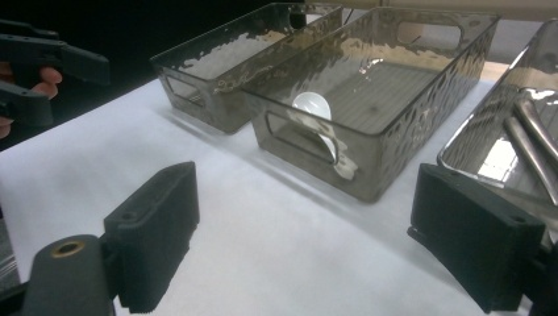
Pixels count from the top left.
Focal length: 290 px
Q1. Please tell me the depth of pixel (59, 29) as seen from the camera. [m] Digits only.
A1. 0.452

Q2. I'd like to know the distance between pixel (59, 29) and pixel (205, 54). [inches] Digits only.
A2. 9.3

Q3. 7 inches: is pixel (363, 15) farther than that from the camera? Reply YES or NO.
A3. YES

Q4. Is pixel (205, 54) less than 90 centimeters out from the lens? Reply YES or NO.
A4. YES

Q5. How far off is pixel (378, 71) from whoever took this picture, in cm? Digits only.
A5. 41.2

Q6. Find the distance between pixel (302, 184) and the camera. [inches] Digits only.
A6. 10.9

